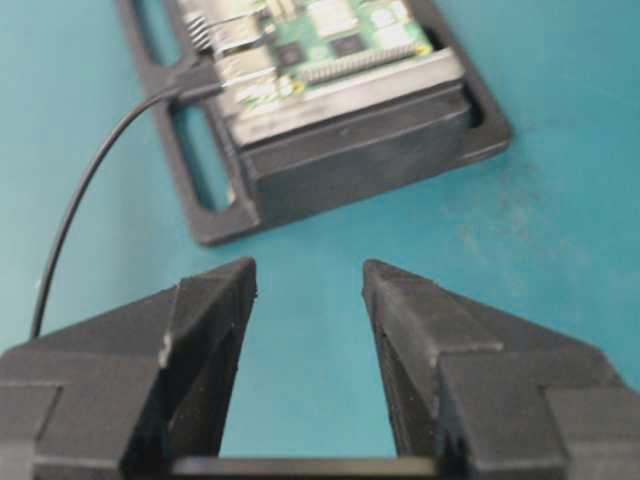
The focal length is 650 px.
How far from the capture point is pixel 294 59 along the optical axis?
28.2cm

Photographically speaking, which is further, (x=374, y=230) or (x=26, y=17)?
(x=26, y=17)

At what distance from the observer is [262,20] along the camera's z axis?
0.957ft

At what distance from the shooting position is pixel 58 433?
6.7 centimetres

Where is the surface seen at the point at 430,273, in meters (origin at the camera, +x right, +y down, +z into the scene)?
(0.052, 0.011, 0.294)

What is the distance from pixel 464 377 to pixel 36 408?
0.159ft

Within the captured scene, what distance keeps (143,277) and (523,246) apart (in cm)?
17.5

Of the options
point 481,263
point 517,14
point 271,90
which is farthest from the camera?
point 517,14

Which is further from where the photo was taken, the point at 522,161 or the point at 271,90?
the point at 522,161

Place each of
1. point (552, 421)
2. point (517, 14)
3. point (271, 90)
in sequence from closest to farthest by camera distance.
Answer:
point (552, 421), point (271, 90), point (517, 14)

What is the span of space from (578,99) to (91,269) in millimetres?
257

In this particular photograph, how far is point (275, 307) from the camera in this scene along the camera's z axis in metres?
0.29

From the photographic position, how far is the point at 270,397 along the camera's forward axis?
0.893 feet

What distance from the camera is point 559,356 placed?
83 mm

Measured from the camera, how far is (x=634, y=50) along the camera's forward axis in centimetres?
34.7

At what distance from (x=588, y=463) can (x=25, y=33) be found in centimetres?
38.7

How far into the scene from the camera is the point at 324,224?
30.8 cm

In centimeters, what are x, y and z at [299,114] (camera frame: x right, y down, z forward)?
(-0.7, -5.6, 26.9)

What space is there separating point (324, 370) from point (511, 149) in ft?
0.48

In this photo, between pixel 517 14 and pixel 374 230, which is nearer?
pixel 374 230

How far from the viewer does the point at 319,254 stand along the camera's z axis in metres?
0.30

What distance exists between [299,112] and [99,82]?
142 millimetres

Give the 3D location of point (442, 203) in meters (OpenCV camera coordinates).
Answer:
(0.060, -0.022, 0.311)
